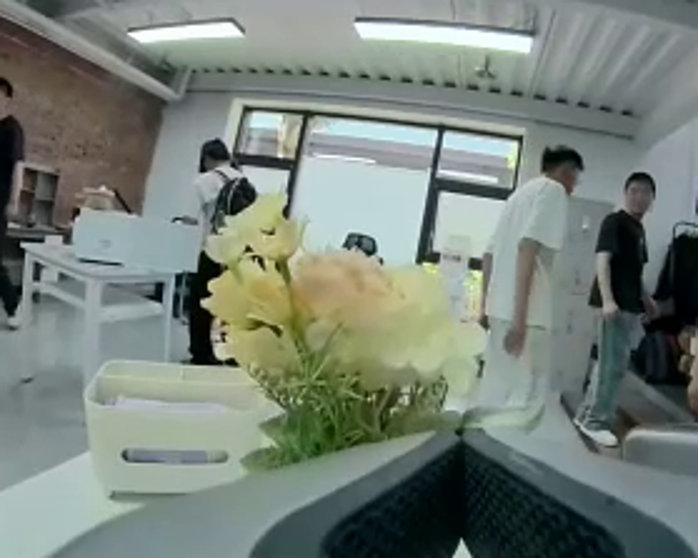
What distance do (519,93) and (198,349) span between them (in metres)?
3.602

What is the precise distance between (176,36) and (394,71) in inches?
79.59

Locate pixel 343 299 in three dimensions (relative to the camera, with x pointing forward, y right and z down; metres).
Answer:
(0.153, -0.002, 0.008)

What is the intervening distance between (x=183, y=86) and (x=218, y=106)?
53.3 cm

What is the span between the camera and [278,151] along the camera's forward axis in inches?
173.12

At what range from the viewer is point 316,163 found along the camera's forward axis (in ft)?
13.994

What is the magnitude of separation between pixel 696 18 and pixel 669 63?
79.9 centimetres

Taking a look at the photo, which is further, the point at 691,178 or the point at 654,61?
the point at 691,178

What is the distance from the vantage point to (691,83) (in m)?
1.823

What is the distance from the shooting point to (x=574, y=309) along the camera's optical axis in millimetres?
2889

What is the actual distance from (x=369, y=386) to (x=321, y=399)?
0.020 meters

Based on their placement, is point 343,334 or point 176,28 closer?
point 343,334

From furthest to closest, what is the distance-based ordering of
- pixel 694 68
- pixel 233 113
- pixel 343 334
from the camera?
pixel 233 113, pixel 694 68, pixel 343 334

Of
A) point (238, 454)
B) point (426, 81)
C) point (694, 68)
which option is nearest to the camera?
point (238, 454)

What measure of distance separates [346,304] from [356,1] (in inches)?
120.48

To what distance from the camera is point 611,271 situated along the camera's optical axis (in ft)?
6.142

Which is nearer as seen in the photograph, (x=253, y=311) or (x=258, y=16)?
(x=253, y=311)

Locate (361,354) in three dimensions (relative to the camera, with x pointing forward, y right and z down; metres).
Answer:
(0.152, 0.004, 0.030)

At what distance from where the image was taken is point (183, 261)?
204.8 cm

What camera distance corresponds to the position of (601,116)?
299.4 centimetres

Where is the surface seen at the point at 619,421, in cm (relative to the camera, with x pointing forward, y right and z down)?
(201.4, 172.6, 100.5)

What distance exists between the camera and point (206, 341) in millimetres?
2493

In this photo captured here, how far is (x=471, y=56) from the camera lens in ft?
9.178
